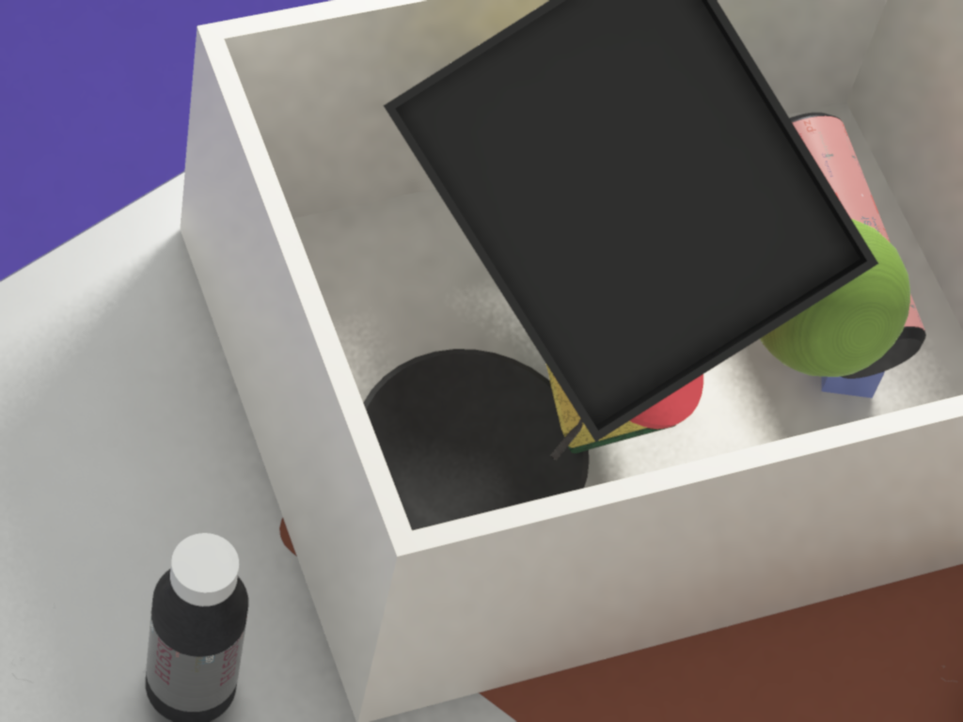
Q1. Estimate the distance that separates the spot at pixel 923,158 and the bottle seen at 197,631. In m, please.
A1. 0.51 m

Q2. Does the tray seen at 631,194 sit beyond the 0.7 m mark from the camera?
A2. Yes

Q3. Compute the depth of the bottle seen at 197,631 in camera coordinates. In m, please.
A3. 1.28 m

Q4. Which one is more distant from the lens: the bowl seen at 470,435 or the spot at pixel 606,487?
A4. The bowl seen at 470,435

Q5. How far does the camera sit from the spot at pixel 919,559 in m?
A5. 1.44 m

Q6. Which is closer: the spot at pixel 748,245, the spot at pixel 923,158?
A6. The spot at pixel 748,245

Q7. Tell me how far into the scene the spot at pixel 752,41 sits, measured from the camera. In m, please.
A7. 1.53 m

Q8. Please compute the straight-line distance between the bowl seen at 470,435 and the tray seen at 631,194. In m, please.
A8. 0.19 m

